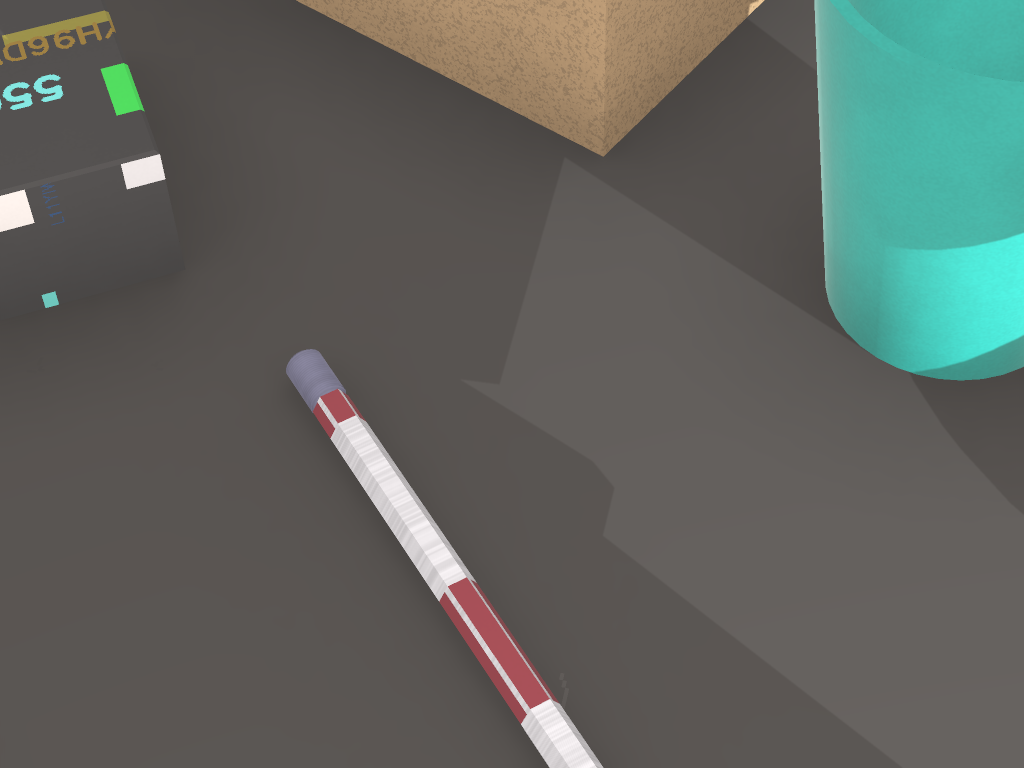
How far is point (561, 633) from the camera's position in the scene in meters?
0.384

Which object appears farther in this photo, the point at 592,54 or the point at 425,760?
the point at 592,54

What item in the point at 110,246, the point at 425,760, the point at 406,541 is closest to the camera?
the point at 425,760

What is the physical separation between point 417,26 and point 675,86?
0.064 metres

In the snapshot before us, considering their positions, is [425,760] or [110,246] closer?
[425,760]

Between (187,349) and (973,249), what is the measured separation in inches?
6.60

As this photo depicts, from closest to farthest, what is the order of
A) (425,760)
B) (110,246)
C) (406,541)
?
(425,760), (406,541), (110,246)

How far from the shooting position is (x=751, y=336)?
0.430 m

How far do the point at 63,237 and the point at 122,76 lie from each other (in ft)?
0.124

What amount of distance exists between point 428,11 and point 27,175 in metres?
0.109

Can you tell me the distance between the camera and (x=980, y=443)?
16.17 inches

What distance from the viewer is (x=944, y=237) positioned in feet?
1.252

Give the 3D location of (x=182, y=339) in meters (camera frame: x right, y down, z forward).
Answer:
(-0.072, -0.010, 0.434)

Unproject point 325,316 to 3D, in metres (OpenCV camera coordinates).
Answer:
(-0.041, -0.015, 0.437)

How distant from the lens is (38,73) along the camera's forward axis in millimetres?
434

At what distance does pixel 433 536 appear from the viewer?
39.0 centimetres

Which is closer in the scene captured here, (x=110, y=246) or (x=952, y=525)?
(x=952, y=525)

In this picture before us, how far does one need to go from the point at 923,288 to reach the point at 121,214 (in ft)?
0.556

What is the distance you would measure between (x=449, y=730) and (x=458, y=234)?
0.418 feet

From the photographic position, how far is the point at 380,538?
1.309ft

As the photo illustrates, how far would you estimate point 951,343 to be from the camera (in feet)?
1.345

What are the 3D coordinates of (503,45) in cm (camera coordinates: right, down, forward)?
(-0.2, -7.9, 46.2)

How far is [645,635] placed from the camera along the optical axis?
0.383 meters
